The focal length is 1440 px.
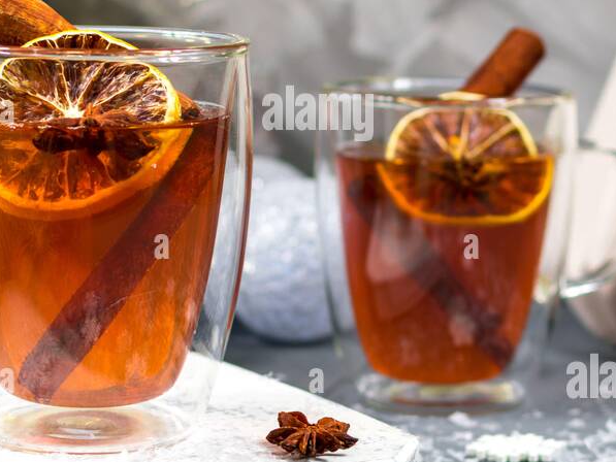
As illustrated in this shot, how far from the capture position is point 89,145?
1.55 ft

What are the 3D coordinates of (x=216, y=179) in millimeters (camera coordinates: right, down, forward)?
(-33, -18, 511)

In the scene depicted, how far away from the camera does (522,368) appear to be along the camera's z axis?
702 mm

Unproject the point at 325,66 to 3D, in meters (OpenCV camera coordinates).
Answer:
(0.01, -0.11, 0.98)

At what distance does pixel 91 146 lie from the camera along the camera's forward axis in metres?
0.47

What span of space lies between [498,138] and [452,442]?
144 millimetres

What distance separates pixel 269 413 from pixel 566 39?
20.2 inches

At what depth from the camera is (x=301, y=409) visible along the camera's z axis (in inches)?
21.7

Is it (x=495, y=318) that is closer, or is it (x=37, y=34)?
(x=37, y=34)

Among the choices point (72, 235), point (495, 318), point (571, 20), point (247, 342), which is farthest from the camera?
point (571, 20)

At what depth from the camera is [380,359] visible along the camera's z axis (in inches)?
27.4

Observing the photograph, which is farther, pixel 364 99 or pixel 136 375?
pixel 364 99

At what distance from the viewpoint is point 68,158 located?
473 mm

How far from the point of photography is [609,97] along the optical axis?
0.80 meters

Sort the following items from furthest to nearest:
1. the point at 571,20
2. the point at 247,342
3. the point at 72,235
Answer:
1. the point at 571,20
2. the point at 247,342
3. the point at 72,235

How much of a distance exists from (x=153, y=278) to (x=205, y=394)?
0.06 metres

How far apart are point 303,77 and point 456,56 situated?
4.2 inches

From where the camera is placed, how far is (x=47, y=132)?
471 millimetres

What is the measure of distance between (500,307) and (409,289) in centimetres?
4

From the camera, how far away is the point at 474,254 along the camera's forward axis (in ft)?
2.20

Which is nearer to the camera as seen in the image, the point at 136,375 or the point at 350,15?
the point at 136,375

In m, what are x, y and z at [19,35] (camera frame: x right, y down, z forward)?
(-0.10, -0.07, 0.52)
